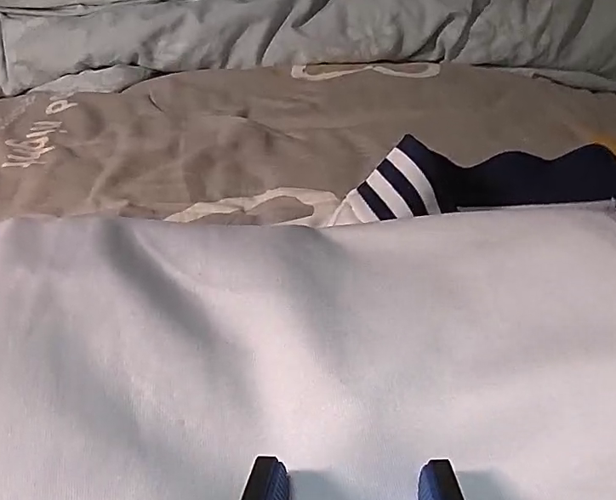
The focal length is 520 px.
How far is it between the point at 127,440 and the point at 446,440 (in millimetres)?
76

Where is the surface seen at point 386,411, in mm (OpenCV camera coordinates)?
(19, 39, 122)

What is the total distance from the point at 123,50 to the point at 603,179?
45.7 centimetres

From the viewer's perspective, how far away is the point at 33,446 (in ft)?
0.342

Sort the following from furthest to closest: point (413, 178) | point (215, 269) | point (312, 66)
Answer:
point (312, 66)
point (413, 178)
point (215, 269)

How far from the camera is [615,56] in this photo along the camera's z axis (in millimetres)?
536

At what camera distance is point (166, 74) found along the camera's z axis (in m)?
0.523

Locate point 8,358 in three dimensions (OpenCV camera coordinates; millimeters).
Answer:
(-81, 25, 122)

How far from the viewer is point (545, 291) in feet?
0.510

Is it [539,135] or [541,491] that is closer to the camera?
[541,491]

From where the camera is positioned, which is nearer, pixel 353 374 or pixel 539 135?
pixel 353 374

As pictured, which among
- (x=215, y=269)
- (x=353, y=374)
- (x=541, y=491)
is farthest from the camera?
(x=215, y=269)

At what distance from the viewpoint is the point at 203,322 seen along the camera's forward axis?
0.143m

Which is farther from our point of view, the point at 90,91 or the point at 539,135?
the point at 90,91

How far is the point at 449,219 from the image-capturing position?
194mm

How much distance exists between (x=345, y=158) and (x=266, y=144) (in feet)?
0.198

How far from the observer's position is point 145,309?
14.3 cm

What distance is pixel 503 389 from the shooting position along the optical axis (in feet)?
0.414

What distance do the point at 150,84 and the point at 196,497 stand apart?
18.54 inches

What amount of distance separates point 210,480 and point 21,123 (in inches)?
17.72

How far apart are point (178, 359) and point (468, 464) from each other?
0.255 feet

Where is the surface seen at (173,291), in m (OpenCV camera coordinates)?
(-0.040, 0.011, 0.150)

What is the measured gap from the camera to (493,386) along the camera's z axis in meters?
0.127
